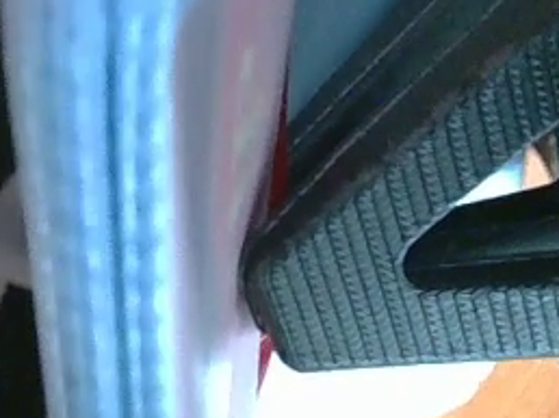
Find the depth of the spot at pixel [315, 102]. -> approx. 103 mm
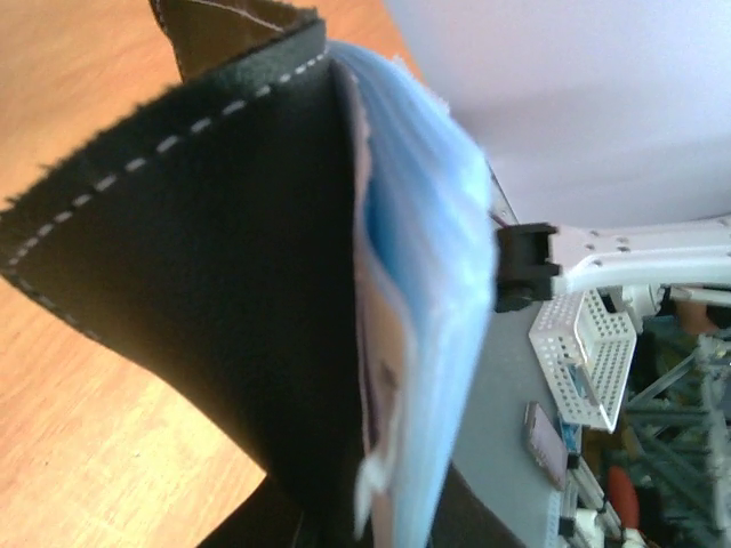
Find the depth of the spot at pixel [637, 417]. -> approx. 3176 mm
